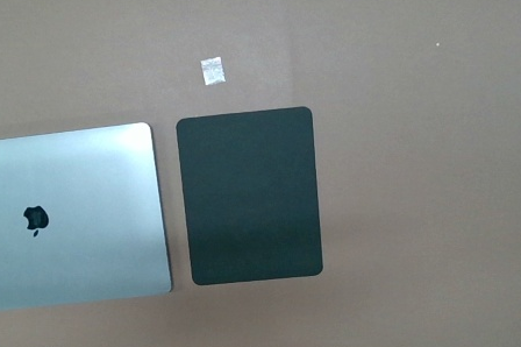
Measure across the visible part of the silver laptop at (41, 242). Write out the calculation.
Real size: about 20.8 cm
Opposite edges: (28, 136), (49, 304)
Apparent size = sqrt((49 - 28)^2 + (304 - 136)^2) = 169 px
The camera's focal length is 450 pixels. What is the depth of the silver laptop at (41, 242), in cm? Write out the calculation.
Distance = focal length * real size / apparent size = 450 * 20.8 / 169 = 55.4 cm
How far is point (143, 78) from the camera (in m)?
0.534
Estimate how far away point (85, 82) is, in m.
0.536
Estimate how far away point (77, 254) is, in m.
0.551
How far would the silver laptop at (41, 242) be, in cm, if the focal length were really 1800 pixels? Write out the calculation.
Distance = focal length * real size / apparent size = 1800 * 20.8 / 169 = 221.5 cm
